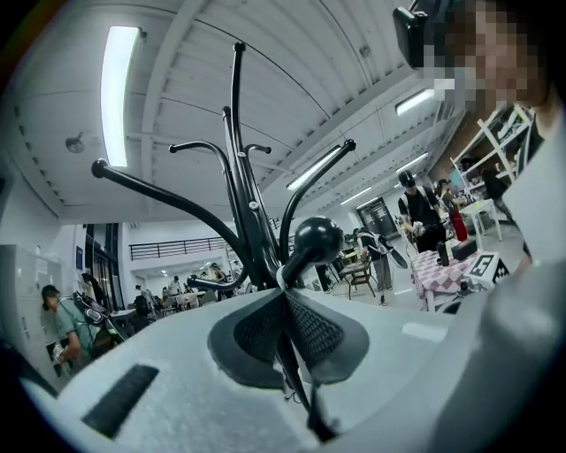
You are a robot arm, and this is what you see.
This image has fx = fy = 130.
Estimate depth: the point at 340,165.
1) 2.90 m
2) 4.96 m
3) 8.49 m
1
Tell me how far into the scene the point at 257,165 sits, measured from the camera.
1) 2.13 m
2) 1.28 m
1
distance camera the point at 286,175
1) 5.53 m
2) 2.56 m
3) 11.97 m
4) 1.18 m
2
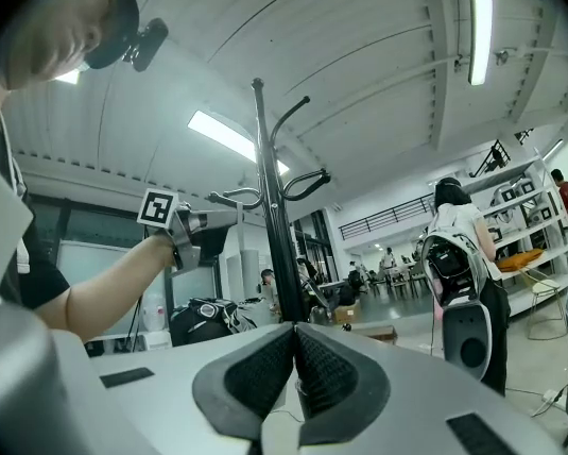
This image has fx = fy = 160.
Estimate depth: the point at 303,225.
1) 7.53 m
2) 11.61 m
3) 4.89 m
3
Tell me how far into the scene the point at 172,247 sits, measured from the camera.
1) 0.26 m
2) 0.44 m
1
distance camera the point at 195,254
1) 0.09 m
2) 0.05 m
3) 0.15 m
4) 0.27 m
4
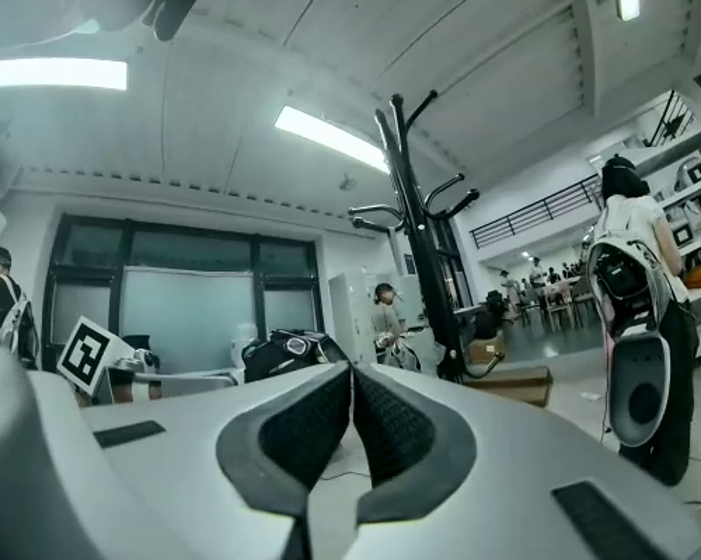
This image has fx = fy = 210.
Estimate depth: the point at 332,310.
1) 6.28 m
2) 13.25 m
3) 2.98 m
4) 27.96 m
3
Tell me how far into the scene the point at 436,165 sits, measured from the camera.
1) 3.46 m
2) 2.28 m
2
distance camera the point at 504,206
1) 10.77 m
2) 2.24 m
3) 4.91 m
3
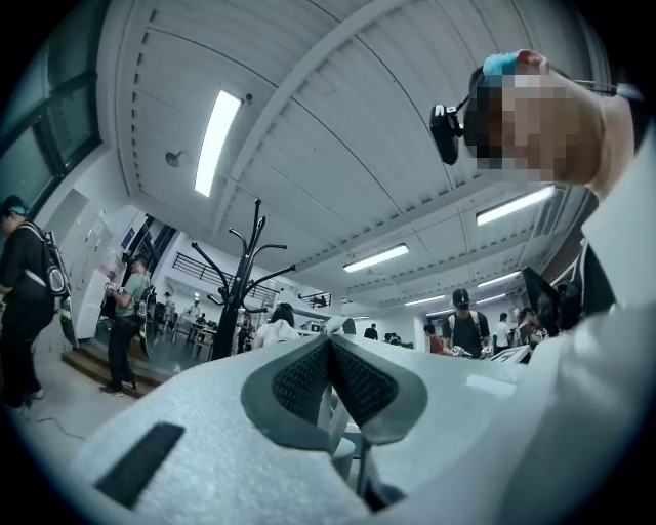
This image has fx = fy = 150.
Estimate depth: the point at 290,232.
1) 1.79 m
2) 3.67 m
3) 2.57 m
3
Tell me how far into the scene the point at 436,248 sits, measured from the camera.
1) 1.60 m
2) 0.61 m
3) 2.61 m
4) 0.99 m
3
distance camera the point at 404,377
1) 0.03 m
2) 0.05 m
2
